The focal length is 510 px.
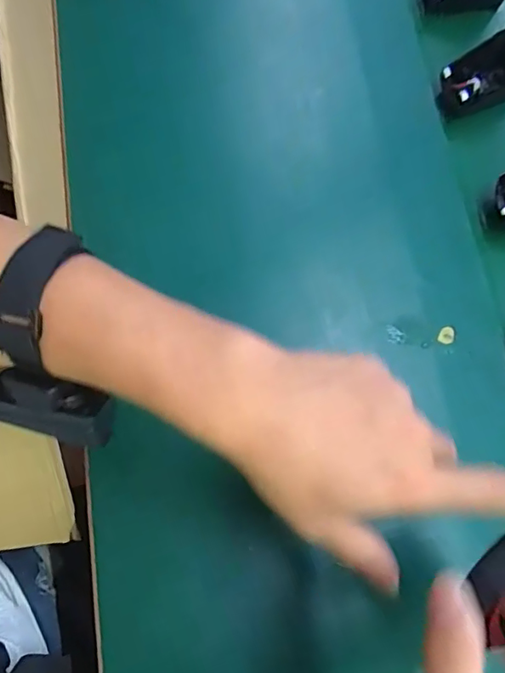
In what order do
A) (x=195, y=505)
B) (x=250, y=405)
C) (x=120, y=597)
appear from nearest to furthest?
(x=250, y=405), (x=120, y=597), (x=195, y=505)

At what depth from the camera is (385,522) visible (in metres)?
0.414

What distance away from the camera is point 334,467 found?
8.44 inches

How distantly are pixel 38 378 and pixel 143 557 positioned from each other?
19.8cm

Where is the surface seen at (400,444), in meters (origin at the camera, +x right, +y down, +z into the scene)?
(0.063, 0.051, 0.231)

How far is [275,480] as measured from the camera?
0.221m

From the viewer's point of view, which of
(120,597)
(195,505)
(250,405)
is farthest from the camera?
(195,505)

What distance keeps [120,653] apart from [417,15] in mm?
583

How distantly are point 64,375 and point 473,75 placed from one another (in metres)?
0.417

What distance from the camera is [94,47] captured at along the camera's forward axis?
20.81 inches

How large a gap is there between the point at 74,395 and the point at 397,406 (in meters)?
0.156

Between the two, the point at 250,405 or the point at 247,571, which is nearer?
the point at 250,405

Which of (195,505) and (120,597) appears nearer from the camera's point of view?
(120,597)

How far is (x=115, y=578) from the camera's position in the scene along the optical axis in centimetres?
35.7

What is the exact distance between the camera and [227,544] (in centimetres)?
38.4

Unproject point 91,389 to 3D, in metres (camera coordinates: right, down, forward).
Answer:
(-0.083, 0.029, 0.249)

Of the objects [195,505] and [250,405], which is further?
[195,505]

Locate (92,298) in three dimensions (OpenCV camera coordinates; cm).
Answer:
(-7.4, -1.4, 22.9)

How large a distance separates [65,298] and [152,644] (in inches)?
10.34

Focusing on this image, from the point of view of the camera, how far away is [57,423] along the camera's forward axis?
0.254 m

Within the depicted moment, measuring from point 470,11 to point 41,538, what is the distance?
0.566 m

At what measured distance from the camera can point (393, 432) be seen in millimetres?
232

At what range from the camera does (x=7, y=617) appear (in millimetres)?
357
